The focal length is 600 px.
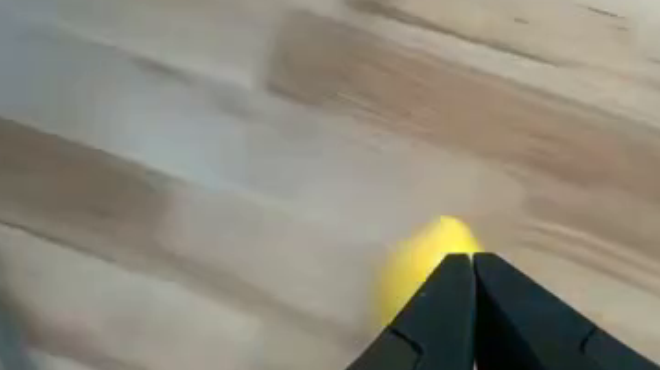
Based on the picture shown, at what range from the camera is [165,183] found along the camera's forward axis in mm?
264

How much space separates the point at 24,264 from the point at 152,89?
0.093m

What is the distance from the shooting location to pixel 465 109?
0.232 metres

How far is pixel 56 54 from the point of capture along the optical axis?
0.280 metres

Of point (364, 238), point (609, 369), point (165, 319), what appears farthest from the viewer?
point (165, 319)

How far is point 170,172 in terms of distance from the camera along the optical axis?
263mm

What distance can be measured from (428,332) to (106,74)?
0.236 meters

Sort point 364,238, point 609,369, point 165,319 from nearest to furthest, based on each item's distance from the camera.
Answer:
point 609,369 → point 364,238 → point 165,319

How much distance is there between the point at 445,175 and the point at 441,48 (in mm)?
51

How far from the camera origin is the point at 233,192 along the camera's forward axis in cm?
25.6

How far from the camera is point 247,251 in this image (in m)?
0.253

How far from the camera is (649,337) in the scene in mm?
210

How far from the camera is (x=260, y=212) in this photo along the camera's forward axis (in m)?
0.252

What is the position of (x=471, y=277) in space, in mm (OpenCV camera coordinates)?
(22, 14, 91)

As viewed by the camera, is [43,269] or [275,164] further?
[43,269]

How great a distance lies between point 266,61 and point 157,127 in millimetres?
54

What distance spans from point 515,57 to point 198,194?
0.141 meters

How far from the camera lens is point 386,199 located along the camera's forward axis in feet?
0.783

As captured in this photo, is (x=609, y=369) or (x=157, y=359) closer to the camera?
(x=609, y=369)

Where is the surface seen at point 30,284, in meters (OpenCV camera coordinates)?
(-0.126, 0.042, 0.278)

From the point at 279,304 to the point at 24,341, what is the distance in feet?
0.371

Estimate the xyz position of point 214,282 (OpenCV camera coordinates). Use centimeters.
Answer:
(-4.6, 4.0, 25.6)

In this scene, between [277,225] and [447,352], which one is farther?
[277,225]
